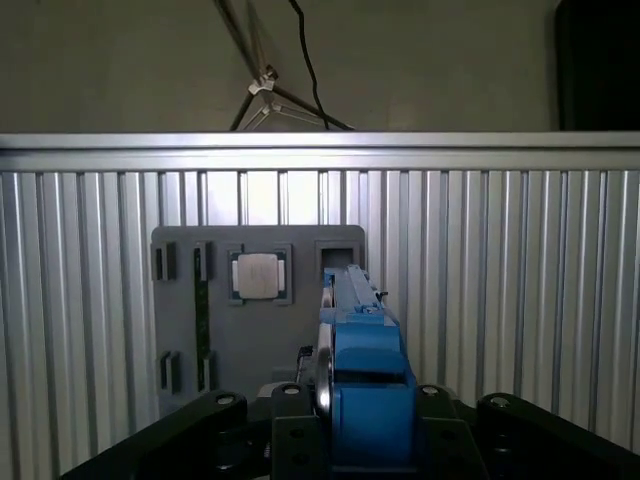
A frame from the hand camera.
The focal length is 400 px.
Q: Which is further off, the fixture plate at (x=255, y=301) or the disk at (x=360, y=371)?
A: The fixture plate is further away.
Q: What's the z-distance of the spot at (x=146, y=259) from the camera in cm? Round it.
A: Approximately 39 cm.
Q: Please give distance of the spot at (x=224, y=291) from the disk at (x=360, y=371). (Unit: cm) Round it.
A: approx 29 cm
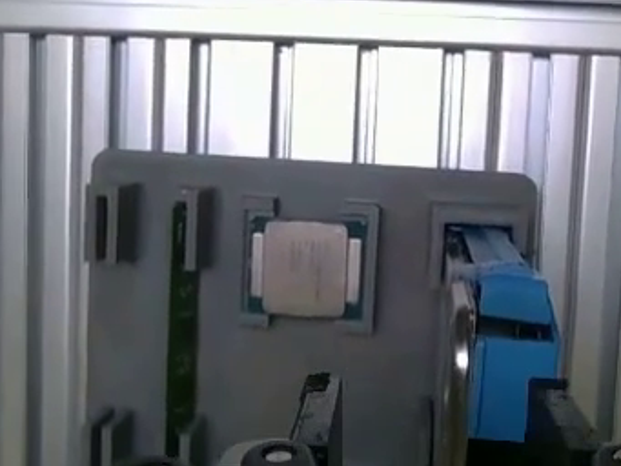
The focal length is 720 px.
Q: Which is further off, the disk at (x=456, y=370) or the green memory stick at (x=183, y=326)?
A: The green memory stick is further away.
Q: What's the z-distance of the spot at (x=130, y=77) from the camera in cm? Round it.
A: Approximately 34 cm.
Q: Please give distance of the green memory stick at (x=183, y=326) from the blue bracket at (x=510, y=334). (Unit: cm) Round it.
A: approx 19 cm
